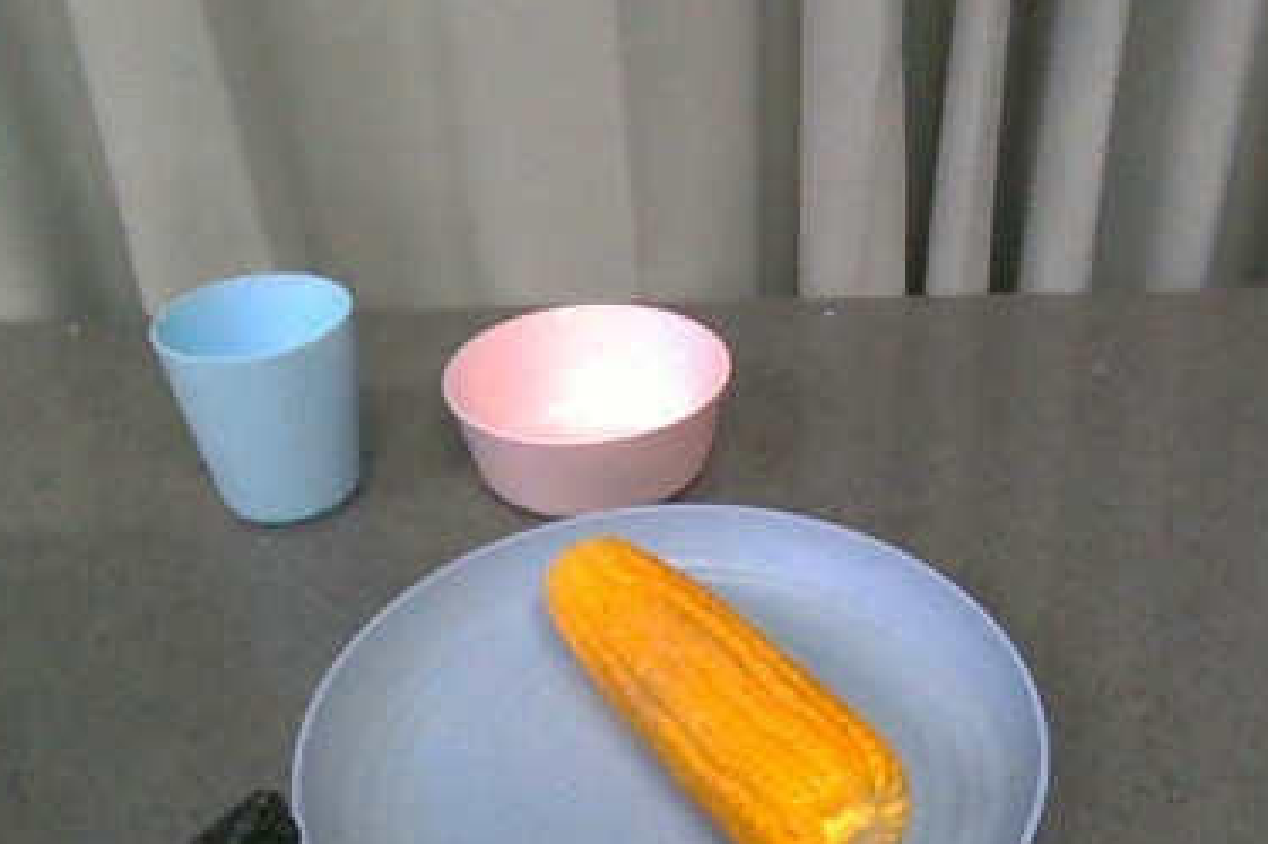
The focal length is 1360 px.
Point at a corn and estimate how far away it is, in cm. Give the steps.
Pixel: (750, 733)
Opposite edges: (666, 765), (779, 652)
Span in the image = √((779 − 666)² + (765 − 652)²) = 160 px
Real span ≈ 4.7 cm
Distance from the camera = focal length × real span ÷ span in the image = 1360 × 4.7 ÷ 160 = 40.0 cm
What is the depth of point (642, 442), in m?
0.533
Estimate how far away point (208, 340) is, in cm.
54.6
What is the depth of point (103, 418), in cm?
63.6
